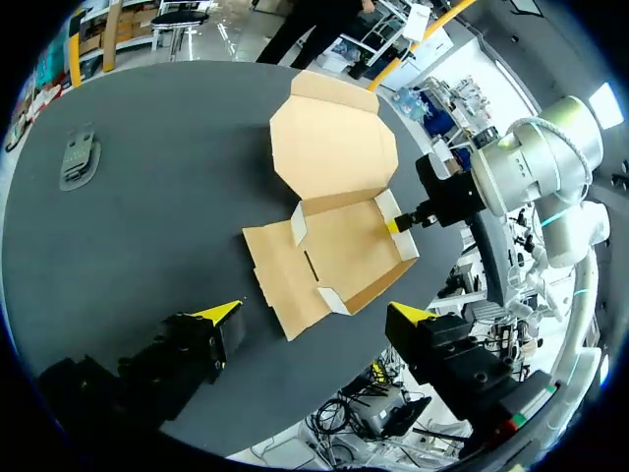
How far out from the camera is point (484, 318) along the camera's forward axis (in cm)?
136.2

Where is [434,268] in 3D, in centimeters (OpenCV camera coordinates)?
(28.8, 9.3, 43.9)

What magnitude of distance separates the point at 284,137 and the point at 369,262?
227mm

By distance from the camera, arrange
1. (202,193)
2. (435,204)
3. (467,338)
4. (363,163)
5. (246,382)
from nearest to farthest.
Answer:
(467,338)
(246,382)
(202,193)
(435,204)
(363,163)

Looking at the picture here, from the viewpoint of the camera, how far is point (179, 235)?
19.9cm

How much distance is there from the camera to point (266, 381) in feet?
0.623

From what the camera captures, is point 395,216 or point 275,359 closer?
point 275,359

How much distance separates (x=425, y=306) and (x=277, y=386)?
33.3 centimetres

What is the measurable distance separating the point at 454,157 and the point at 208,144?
4.537 metres

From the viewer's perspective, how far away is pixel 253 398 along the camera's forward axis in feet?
0.565

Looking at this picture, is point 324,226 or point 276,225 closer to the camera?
point 276,225

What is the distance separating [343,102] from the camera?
0.277 meters

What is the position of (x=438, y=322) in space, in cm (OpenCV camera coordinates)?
(5.4, 4.0, 7.4)

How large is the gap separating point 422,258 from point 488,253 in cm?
100.2

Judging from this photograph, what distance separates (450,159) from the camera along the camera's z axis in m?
3.280

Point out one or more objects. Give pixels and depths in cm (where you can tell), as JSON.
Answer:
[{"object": "box", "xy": [335, 246], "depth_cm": 30.4}, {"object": "grey metal phone stand", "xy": [79, 158]}]

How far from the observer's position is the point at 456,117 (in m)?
3.048

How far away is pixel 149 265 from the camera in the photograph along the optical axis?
0.170m
